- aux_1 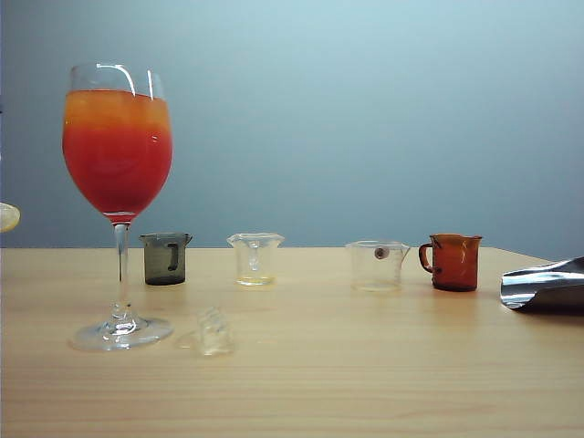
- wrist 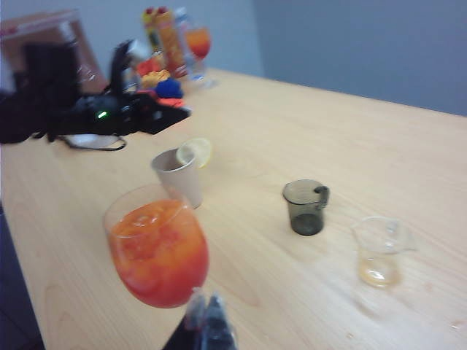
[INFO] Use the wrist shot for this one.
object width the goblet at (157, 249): 2.8 inches
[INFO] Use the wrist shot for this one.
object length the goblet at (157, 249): 4.0 inches
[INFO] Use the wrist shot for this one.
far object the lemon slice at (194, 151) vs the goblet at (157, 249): The lemon slice
